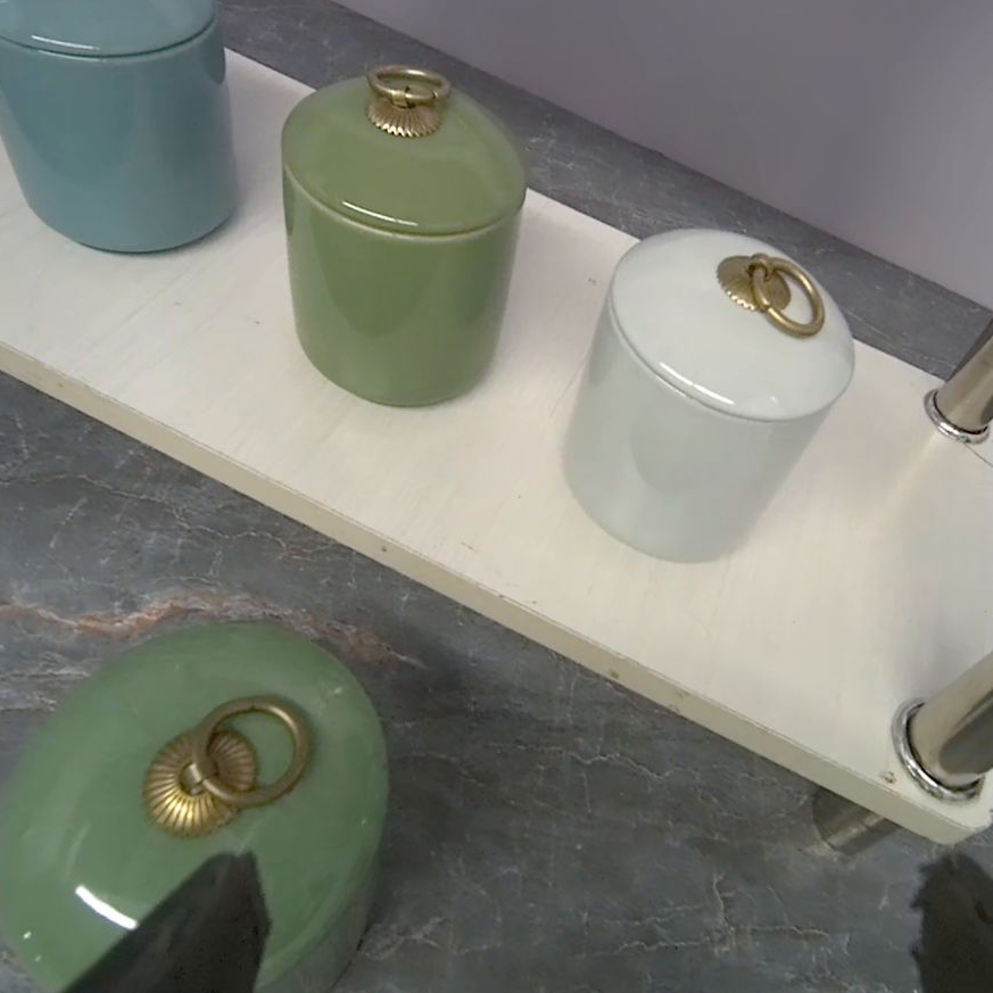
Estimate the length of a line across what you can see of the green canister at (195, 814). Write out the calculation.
Actual size ~ 8.0 cm
Endpoints: (13, 776), (380, 854)
Apparent size = sqrt((380 - 13)**2 + (854 - 776)**2) = 375 px
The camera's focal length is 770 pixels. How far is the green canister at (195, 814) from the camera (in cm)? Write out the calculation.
Distance from the camera = focal length * actual size / apparent size = 770 * 8.0 / 375 = 16.4 cm
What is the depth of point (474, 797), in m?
0.268
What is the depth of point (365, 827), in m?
0.175
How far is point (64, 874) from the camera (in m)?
0.154
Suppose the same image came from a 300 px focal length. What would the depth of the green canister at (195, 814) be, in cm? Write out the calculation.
Distance from the camera = focal length * actual size / apparent size = 300 * 8.0 / 375 = 6.4 cm
